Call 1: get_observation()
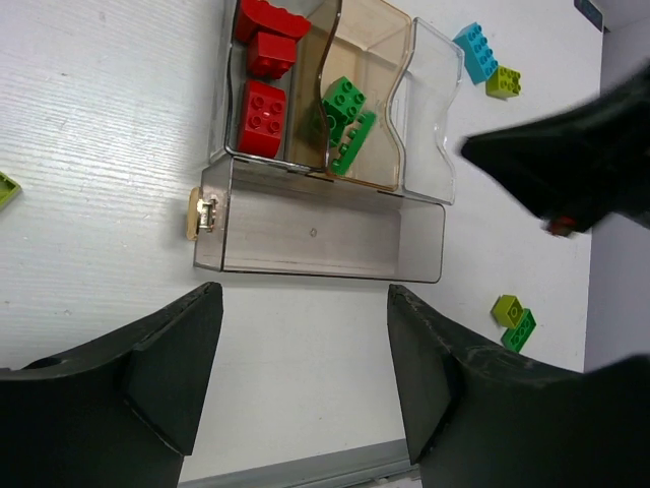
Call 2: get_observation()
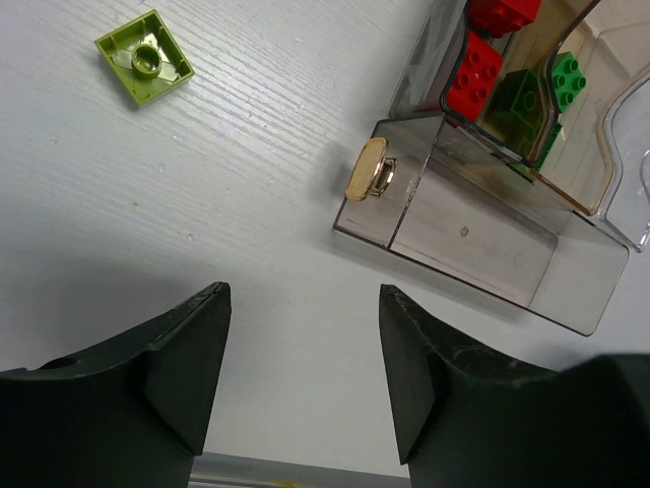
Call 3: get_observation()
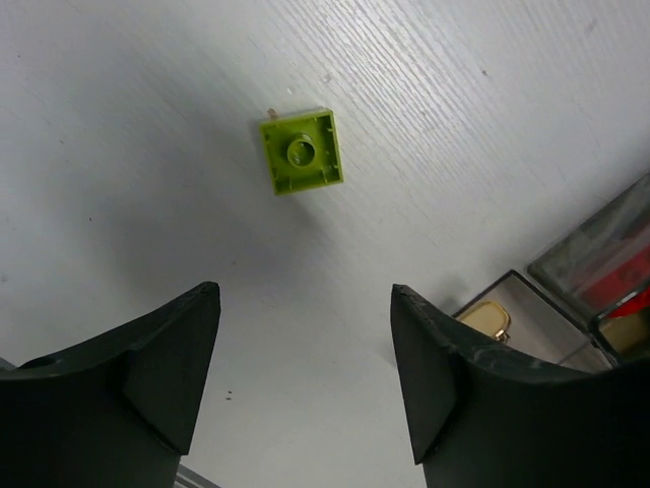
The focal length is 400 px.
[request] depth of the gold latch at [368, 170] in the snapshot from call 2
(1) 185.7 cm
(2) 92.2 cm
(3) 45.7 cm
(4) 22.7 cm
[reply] 4
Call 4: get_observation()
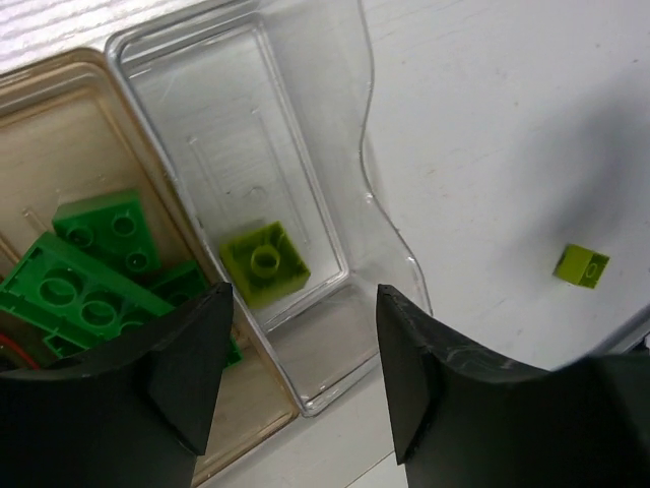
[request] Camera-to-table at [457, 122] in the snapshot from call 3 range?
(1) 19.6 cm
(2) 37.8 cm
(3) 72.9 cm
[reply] 1
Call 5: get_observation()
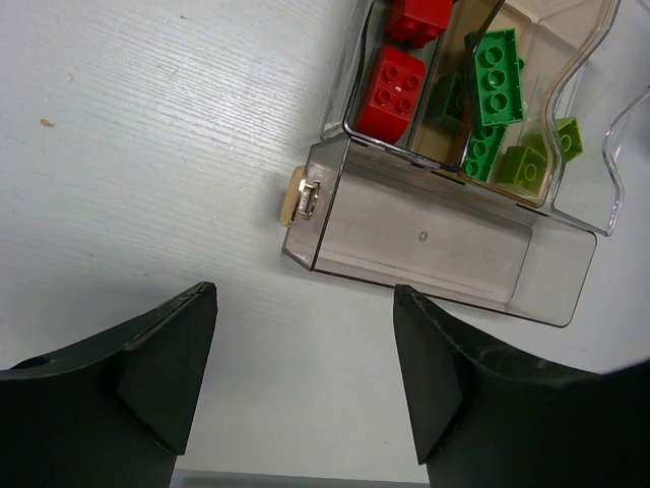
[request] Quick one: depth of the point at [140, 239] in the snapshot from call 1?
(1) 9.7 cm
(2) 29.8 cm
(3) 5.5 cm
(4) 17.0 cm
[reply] 2
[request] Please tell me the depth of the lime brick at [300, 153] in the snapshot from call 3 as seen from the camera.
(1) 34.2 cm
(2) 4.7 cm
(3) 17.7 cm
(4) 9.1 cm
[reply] 3
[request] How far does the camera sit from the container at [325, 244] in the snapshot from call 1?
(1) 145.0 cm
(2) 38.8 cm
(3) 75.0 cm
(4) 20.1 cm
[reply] 2
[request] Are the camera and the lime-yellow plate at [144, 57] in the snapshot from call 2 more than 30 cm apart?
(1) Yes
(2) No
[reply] 2
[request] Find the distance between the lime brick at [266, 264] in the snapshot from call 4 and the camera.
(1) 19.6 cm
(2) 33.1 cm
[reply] 1
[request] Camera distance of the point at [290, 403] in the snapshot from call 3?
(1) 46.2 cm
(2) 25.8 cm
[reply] 2
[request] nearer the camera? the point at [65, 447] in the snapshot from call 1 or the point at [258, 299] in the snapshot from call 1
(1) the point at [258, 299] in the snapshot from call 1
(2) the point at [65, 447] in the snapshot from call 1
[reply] 2
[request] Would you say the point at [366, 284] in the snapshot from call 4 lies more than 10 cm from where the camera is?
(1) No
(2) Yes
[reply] 2
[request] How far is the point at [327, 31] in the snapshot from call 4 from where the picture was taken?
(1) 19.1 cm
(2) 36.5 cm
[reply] 1
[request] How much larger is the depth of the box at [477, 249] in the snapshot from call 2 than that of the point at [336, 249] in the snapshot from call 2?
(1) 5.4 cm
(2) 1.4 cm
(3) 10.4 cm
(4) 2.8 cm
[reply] 1
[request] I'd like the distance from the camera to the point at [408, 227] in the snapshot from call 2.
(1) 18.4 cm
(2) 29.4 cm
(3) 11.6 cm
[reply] 2
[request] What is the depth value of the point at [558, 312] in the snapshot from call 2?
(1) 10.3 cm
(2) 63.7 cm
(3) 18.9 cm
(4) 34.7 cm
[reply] 4
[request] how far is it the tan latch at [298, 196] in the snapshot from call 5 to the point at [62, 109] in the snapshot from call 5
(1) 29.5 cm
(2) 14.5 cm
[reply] 2
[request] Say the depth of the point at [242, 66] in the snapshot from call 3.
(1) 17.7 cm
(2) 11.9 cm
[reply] 1
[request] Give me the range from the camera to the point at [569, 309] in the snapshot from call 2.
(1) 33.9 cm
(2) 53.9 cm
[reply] 1
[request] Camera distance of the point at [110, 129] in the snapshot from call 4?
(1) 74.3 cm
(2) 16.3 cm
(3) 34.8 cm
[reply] 2
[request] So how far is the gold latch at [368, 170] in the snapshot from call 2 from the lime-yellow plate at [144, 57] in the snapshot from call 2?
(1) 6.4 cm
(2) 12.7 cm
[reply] 2
